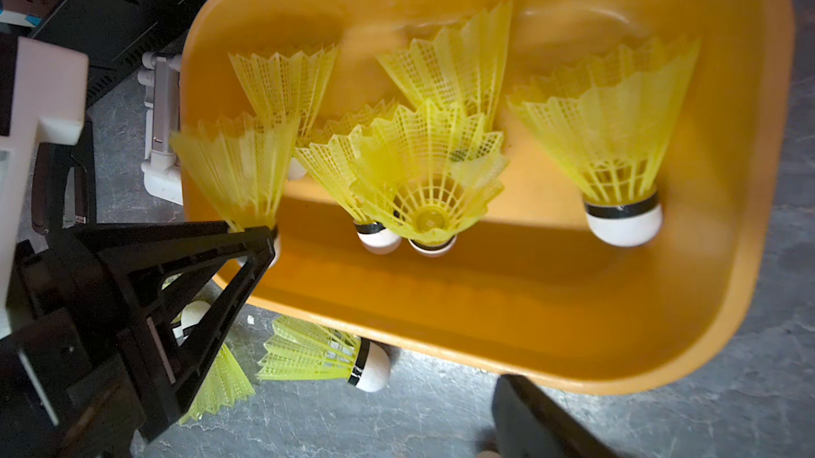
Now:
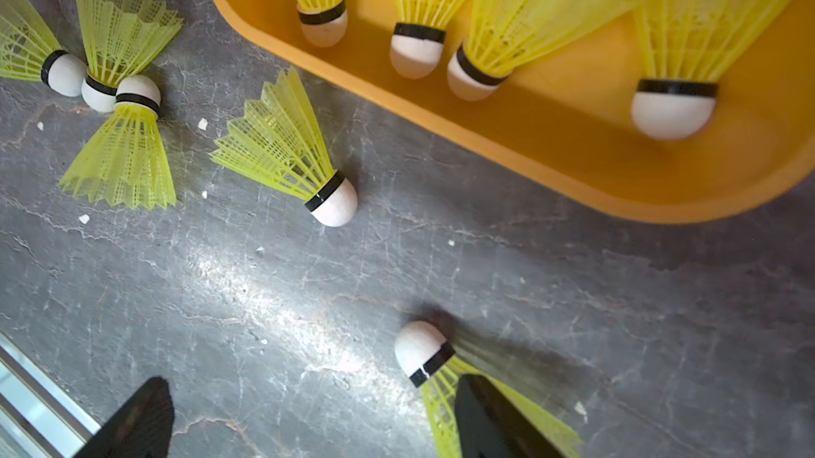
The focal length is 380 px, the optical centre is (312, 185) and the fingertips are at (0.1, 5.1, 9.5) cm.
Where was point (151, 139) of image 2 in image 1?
[219, 355]
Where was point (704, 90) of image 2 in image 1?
[642, 207]
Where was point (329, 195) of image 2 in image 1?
[362, 369]
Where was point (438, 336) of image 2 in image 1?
out of view
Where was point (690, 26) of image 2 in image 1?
[593, 169]
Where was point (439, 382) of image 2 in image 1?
out of view
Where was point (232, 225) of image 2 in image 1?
[304, 396]
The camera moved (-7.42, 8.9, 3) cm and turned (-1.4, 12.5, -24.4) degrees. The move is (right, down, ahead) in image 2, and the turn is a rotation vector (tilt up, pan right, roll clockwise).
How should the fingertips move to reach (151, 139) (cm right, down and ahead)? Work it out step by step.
Same point in image 1: (219, 355)
Lens distortion: small, but non-square pixels can throw off triangulation
Estimated depth ~ 23.5 cm
Right of the camera ~ -10.0 cm
Down from the camera ~ -2.6 cm
From the fingertips = (right, down, depth) - fingertips = (-10.0, -2.6, 23.5) - (0.1, 5.1, 9.5) = (-10.1, -7.7, 14.0) cm
Between the fingers? no
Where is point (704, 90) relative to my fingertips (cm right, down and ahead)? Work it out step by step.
Same point in image 1: (642, 207)
Lens distortion: small
Without the rotation = (642, 207) rotated by (1.4, -12.5, 24.4) degrees = (489, 295)
Parallax in x = 489 - 704 = -215 px
Pixels from centre = 489 - 312 = 177 px
Depth = (focal length * move right - pixels from centre * move ahead) / parallax = (380 * (-7.42) - 177 * 3) / (-215) = (-2819.6 - 531) / (-215) = -3350.6 / (-215) = 15.6 cm
Right of the camera ~ 16.2 cm
Down from the camera ~ -3.6 cm
From the fingertips = (right, down, depth) - fingertips = (16.2, -3.6, 15.6) - (0.1, 5.1, 9.5) = (16.1, -8.7, 6.1) cm
Between the fingers? no
